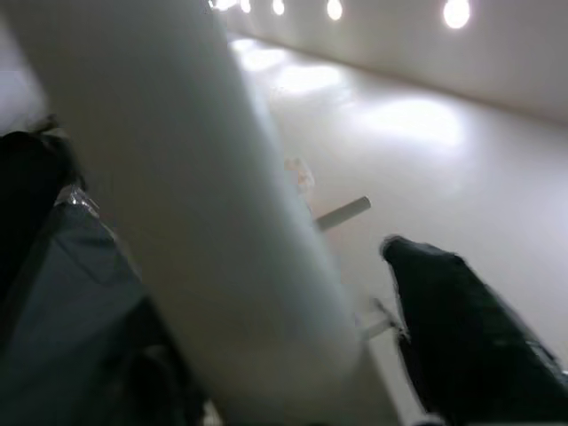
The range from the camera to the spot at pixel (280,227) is 0.060 metres.
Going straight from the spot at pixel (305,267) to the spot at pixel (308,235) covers 0.006 metres.
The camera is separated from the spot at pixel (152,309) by 0.066 metres.
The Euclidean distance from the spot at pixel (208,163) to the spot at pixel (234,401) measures 0.041 metres.
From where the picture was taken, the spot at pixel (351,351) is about 0.063 metres away.
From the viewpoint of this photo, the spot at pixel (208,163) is 0.057 metres away.
